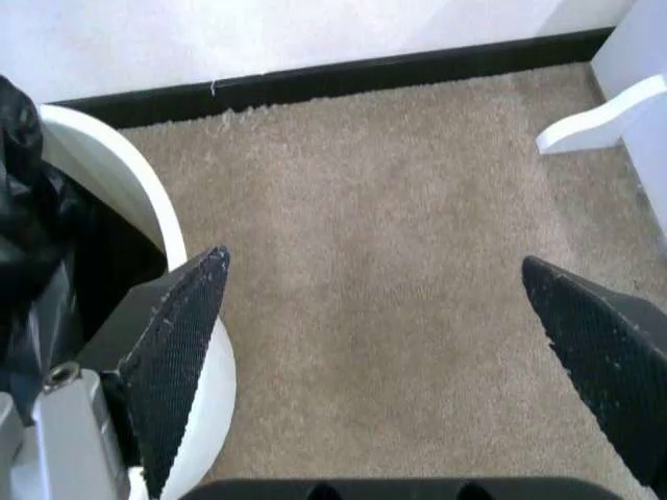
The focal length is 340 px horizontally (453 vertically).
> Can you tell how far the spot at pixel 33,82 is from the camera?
47.9 centimeters
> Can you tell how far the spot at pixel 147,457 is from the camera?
7.0 centimeters
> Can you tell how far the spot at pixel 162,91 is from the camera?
52.5 centimeters
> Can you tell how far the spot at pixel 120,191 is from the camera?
27.0 centimeters
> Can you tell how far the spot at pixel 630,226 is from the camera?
53.1 centimeters
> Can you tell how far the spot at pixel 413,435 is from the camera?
44.3 centimeters
